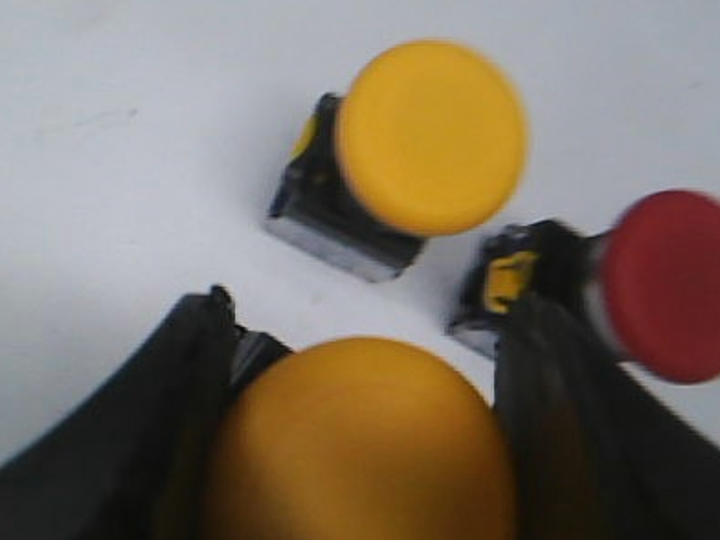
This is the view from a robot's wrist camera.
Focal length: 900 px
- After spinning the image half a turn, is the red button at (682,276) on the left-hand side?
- yes
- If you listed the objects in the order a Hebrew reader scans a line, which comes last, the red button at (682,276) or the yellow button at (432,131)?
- the yellow button
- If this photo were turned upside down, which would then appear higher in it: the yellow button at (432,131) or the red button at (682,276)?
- the red button
